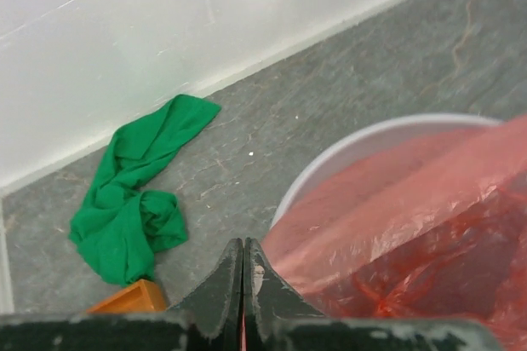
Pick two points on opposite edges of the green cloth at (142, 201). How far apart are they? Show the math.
Physical size ≈ 34.5 cm
Edges: (104, 280), (194, 97)
Apparent size = √((194 − 104)² + (280 − 97)²) = 204 px
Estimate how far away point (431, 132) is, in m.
0.276
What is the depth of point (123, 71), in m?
0.595
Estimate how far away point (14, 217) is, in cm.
66.6
